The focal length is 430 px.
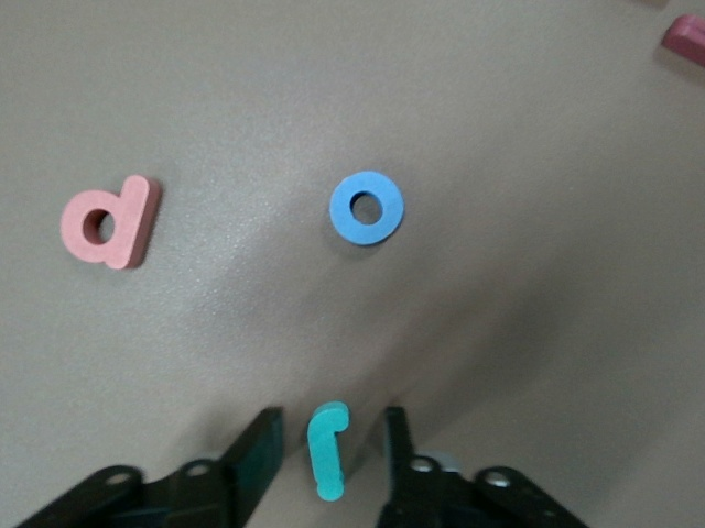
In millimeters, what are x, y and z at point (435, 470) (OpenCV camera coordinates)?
(21, 54, 114)

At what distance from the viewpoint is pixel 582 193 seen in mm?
156

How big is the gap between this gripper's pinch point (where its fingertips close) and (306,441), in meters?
0.01

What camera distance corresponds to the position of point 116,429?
153 mm

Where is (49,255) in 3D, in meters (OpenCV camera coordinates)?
(-0.109, -0.005, 0.150)

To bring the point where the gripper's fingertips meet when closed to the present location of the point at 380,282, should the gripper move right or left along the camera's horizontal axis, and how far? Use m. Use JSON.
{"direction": "right", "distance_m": 0.019}

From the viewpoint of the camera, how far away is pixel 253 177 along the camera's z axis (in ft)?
0.50

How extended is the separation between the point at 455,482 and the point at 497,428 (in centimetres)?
4.9

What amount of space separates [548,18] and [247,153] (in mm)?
119

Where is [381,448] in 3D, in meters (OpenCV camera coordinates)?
(0.009, 0.066, 0.157)

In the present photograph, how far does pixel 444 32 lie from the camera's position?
15.2 cm

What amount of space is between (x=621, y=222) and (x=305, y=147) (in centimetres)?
11.9

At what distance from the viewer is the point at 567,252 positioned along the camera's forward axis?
157 mm

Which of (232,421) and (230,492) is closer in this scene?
(230,492)

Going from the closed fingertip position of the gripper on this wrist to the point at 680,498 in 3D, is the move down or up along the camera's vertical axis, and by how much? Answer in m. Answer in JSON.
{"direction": "down", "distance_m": 0.025}

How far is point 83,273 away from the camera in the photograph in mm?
150

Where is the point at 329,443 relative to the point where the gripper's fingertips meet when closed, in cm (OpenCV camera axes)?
(0.1, -0.1, -1.6)

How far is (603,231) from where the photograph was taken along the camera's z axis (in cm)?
15.7

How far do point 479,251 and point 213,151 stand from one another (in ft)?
0.34

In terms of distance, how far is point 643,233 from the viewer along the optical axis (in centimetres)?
15.7

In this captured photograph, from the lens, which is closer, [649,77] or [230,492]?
[230,492]

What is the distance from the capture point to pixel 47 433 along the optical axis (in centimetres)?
15.2

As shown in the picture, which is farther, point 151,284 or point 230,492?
point 151,284

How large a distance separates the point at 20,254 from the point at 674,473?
9.99 inches

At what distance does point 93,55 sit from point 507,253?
0.534 feet
